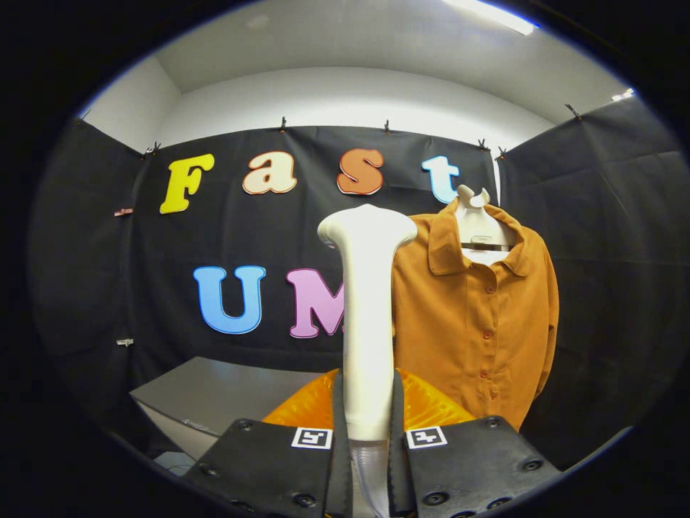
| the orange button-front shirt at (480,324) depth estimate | 14.6 inches. |
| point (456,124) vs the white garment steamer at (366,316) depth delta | 38.5 inches. |
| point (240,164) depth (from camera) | 36.3 inches. |
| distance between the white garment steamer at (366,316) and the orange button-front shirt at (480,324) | 14.0 inches. |
